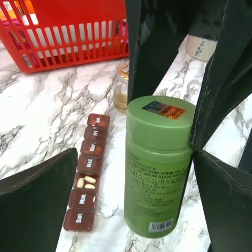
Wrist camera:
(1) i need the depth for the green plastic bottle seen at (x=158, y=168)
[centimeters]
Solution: About 13.0 cm.
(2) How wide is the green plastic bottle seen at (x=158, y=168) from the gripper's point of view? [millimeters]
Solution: About 46 mm.
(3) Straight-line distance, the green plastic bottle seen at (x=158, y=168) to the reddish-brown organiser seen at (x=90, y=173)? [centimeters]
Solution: About 22.2 cm.
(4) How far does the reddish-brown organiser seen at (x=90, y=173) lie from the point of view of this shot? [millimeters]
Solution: About 325 mm.
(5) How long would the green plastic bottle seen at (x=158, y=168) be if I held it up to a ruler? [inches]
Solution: About 4.4 in.
